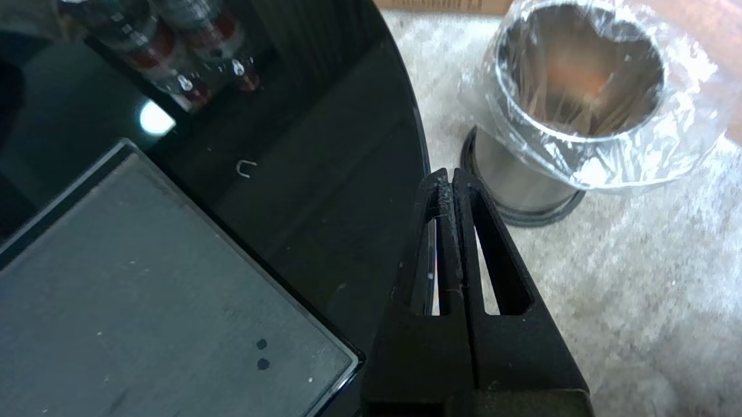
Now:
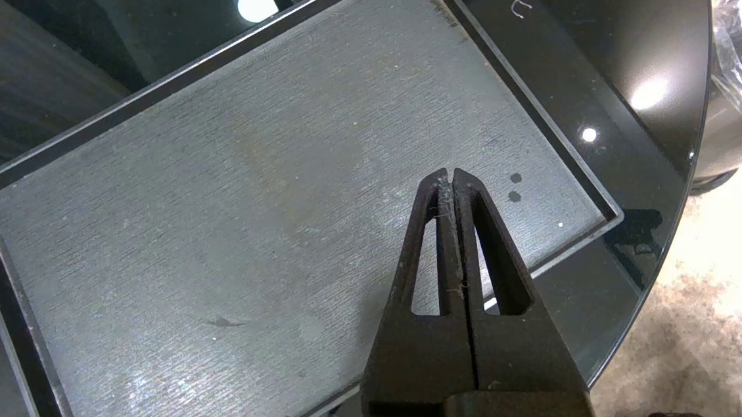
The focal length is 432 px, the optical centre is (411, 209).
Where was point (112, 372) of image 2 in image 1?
out of view
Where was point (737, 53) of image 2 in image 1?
[505, 117]
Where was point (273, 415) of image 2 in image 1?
out of view
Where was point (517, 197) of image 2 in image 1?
[266, 364]
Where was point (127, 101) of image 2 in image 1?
out of view
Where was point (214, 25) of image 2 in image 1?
out of view
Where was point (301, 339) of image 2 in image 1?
out of view
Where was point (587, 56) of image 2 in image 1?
[315, 198]
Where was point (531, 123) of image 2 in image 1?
[268, 283]
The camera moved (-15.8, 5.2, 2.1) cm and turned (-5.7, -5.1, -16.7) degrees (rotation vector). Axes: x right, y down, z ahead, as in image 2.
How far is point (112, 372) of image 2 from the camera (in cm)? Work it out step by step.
In image 1: out of view, so can't triangulate
Estimated depth ≈ 26.2 cm
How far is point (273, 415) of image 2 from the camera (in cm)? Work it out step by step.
In image 1: out of view, so can't triangulate
Estimated depth ≈ 25.3 cm
